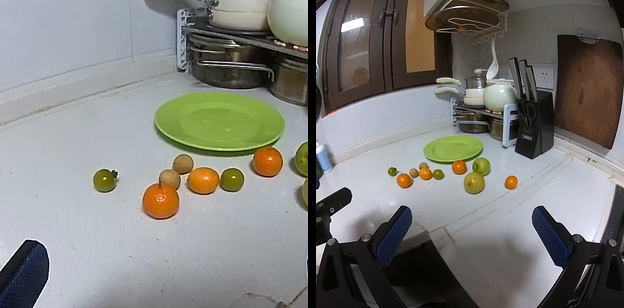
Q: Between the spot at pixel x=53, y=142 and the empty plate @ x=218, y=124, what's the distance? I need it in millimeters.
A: I get 282 millimeters.
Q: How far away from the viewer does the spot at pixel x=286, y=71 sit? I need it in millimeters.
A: The depth is 595 millimeters.
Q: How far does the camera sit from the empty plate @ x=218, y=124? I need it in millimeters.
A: Its depth is about 533 millimeters.
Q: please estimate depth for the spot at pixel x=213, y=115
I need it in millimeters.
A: Looks like 560 millimeters.
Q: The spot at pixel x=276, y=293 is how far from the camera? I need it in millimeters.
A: I'd estimate 252 millimeters.
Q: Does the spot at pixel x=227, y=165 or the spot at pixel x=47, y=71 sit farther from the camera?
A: The spot at pixel x=47, y=71 is the more distant one.
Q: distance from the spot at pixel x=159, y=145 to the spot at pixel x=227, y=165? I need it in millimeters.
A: Roughly 112 millimeters in a straight line.
